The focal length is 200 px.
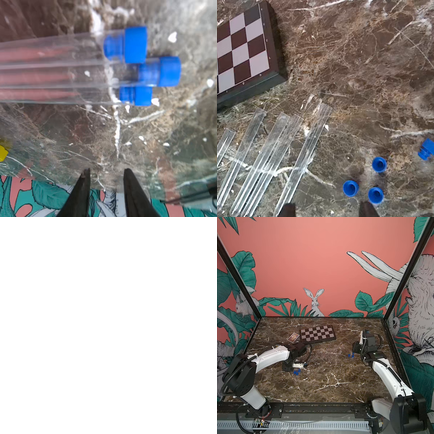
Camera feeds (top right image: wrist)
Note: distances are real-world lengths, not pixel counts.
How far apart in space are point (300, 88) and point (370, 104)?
0.109 m

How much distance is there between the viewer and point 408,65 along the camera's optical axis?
0.849 ft

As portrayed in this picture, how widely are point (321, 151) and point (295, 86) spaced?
0.335 ft

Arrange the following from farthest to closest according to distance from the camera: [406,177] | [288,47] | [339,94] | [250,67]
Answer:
1. [288,47]
2. [250,67]
3. [339,94]
4. [406,177]

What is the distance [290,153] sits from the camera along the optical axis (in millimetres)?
287

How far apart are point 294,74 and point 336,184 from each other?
0.164 meters

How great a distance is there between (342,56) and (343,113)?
80 mm

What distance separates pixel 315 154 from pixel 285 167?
4.8 centimetres

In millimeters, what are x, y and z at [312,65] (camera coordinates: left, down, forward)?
(21, -62, 310)

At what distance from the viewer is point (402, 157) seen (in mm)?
237

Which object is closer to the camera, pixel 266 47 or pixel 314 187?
pixel 314 187

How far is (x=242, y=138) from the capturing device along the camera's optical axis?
0.322 m

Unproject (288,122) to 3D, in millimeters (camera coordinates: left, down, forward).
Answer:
(55, 19, 299)

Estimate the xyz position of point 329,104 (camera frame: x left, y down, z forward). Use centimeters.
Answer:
(-0.6, -0.5, 28.4)

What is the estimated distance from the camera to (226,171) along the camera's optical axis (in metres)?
0.318

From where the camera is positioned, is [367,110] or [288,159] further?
[288,159]

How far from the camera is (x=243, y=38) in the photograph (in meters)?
0.336

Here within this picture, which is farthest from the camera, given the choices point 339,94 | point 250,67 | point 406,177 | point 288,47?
point 288,47

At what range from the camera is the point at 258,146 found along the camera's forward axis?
1.010 ft

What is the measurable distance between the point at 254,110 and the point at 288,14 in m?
0.170

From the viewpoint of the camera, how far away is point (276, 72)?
296 millimetres

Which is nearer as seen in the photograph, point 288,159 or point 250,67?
point 288,159

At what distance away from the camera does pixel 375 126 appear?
25.6 centimetres
